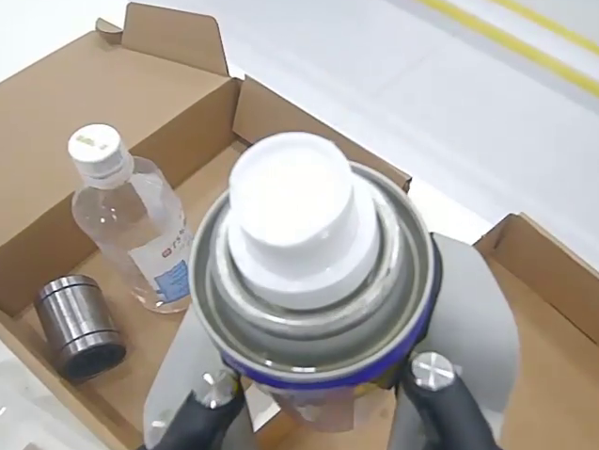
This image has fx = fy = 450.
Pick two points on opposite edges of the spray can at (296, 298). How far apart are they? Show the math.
Physical size ≈ 4.5 cm
Edge pixels: (246, 376), (379, 173)
Size in the image = √((379 − 246)² + (376 − 173)²) = 243 px
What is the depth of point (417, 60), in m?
1.83
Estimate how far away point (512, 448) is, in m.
0.36
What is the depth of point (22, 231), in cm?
35.9
